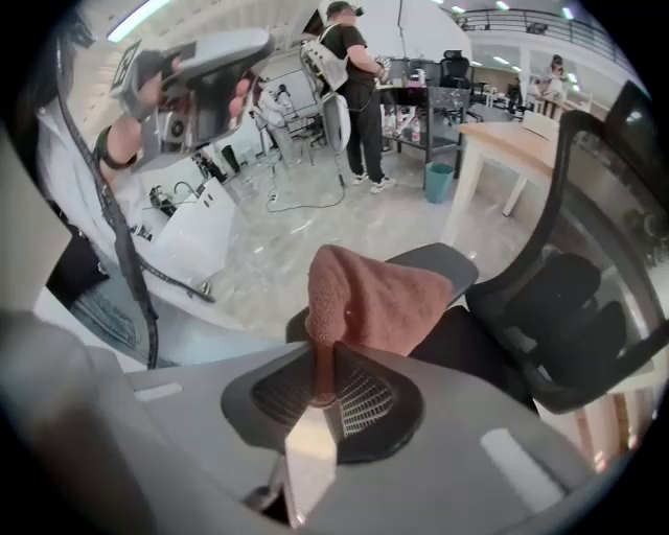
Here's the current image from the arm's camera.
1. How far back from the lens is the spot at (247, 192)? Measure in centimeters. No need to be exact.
Looks like 248 centimeters.
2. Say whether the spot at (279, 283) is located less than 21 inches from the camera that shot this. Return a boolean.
False
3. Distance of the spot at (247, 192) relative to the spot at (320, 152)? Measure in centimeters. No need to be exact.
Looks like 153 centimeters.
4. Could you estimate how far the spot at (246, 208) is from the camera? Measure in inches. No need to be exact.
83 inches.
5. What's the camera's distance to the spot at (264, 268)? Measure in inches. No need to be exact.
About 51 inches.
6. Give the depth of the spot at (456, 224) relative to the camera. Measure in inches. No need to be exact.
24 inches from the camera.
